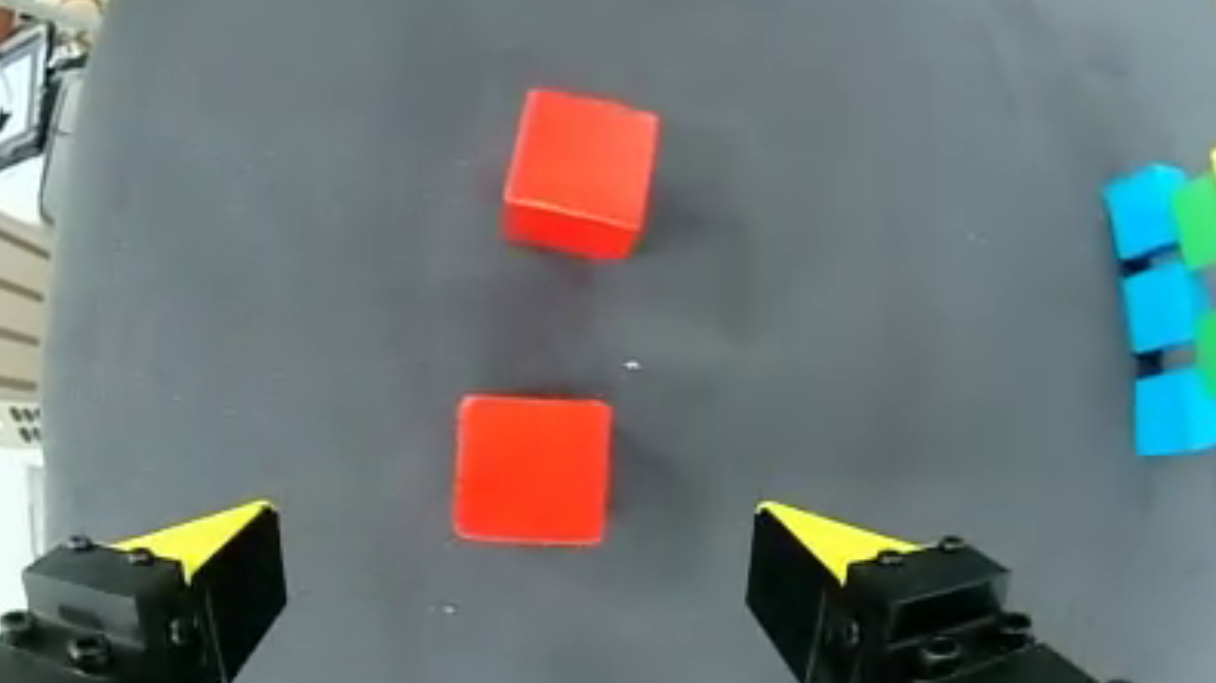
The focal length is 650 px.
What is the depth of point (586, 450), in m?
0.126
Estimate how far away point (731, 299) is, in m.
0.167
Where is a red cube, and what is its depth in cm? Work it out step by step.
Position in the image: (586, 152)
Endpoints: (511, 160), (646, 189)
Size in pixels = √((646 − 511)² + (189 − 160)²) = 138 px
Actual size ≈ 3.0 cm
Distance = focal length × actual size ÷ size in pixels = 650 × 3.0 ÷ 138 = 14.1 cm
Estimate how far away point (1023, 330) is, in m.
0.168
